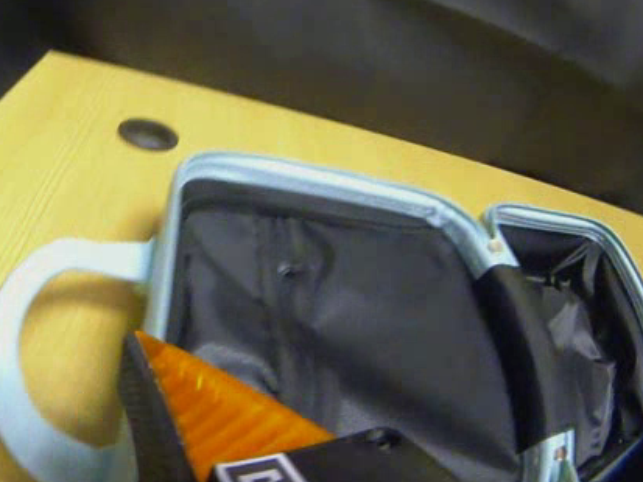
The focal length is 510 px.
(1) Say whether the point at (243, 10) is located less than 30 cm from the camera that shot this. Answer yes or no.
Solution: No
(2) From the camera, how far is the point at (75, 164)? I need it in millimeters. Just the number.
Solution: 294
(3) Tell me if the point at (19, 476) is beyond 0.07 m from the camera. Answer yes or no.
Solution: Yes
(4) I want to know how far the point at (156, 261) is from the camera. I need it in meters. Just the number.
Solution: 0.194
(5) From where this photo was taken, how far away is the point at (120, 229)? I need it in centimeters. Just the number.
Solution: 26.8
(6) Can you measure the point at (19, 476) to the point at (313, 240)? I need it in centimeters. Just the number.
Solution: 19.2
